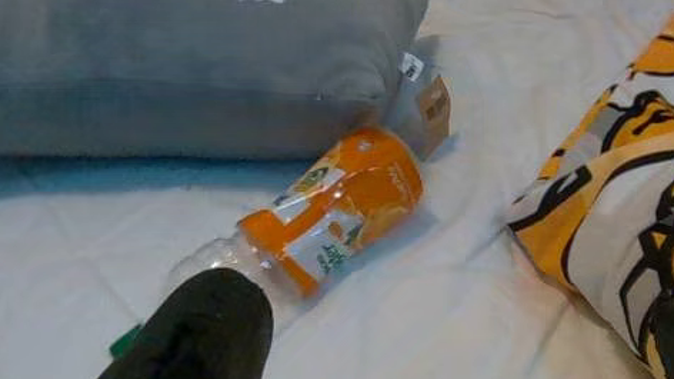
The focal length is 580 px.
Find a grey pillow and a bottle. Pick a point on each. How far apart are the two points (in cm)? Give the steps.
Grey pillow: pixel (202, 37), depth ≈ 31.8 cm
Bottle: pixel (364, 185), depth ≈ 31.2 cm
Gap in the image plane ≈ 12.3 cm
Depth gap = 31.8 - 31.2 = 0.6 cm
Total distance = sqrt(gap in the image plane^2 + depth gap^2) = sqrt(12.3^2 + 0.6^2) = 12.3 cm
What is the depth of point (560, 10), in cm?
56.8
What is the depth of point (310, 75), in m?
0.312
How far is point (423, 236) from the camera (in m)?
0.342
